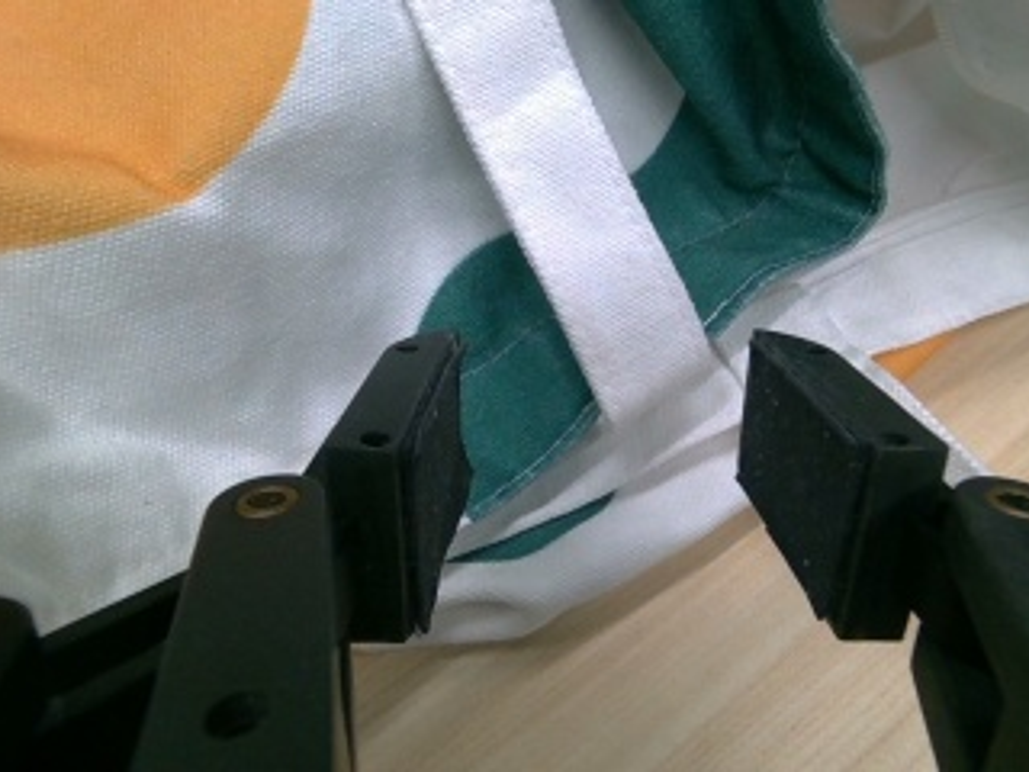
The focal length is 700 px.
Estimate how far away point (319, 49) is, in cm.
11.2
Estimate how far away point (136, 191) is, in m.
0.098
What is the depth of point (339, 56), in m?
0.113
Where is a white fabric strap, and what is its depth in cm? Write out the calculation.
Location: (596, 249)
Edge pixels: (509, 217), (619, 164)
Size in the image = √((619 - 509)² + (217 - 164)²) = 122 px
Actual size ≈ 2.3 cm
Distance = focal length × actual size / size in the image = 700 × 2.3 / 122 = 13.2 cm
